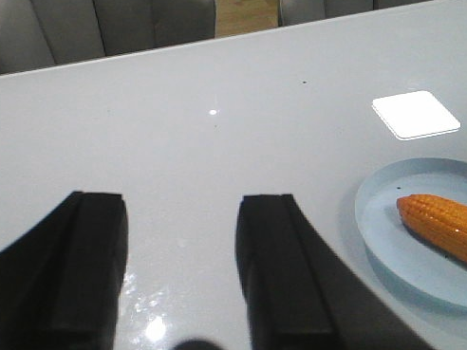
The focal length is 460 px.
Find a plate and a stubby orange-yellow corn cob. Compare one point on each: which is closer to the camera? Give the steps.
Plate: pixel (460, 181), depth ≈ 51.4 cm
Stubby orange-yellow corn cob: pixel (447, 224), depth ≈ 43.5 cm
Comparison: 43.5 < 51.4
Closer to the camera: stubby orange-yellow corn cob
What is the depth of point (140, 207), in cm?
54.4
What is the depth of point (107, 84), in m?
0.767
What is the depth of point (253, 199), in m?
0.115
